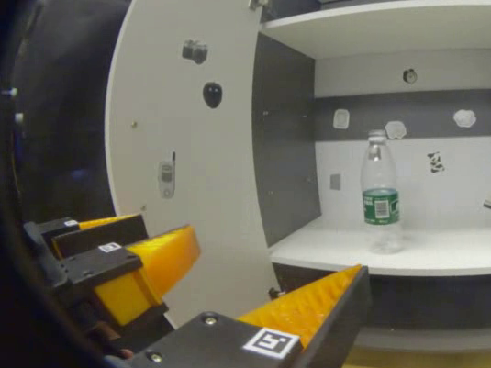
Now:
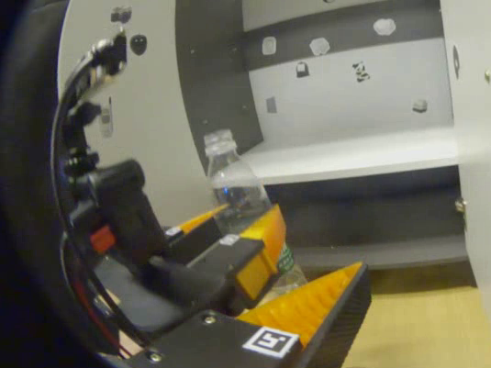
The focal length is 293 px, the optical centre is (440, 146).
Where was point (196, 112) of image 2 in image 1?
[264, 181]
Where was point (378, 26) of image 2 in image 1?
[458, 116]
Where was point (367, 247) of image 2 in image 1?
[426, 332]
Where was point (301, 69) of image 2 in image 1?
[373, 150]
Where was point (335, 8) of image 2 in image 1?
[416, 90]
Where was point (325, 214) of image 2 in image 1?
[380, 297]
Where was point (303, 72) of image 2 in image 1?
[375, 153]
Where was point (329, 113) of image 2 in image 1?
[398, 198]
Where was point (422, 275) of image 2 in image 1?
[475, 362]
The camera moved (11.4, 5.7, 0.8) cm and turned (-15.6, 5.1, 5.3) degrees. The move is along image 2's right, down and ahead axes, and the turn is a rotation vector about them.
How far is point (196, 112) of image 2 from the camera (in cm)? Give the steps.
In image 1: (264, 181)
Lens distortion: too large to triangulate
Estimated depth ≈ 41.0 cm
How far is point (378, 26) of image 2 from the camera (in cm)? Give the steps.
In image 1: (458, 116)
Lens distortion: too large to triangulate
Estimated depth ≈ 62.3 cm
